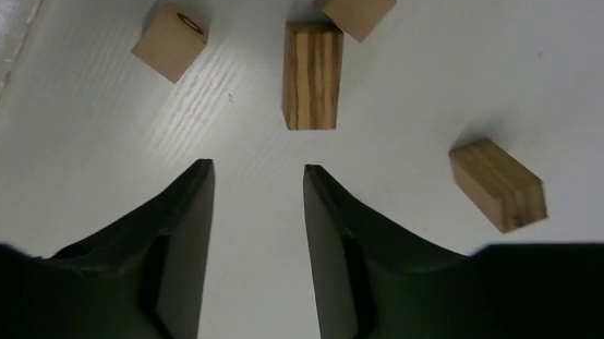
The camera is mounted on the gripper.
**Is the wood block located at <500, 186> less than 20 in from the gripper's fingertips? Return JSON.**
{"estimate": true}

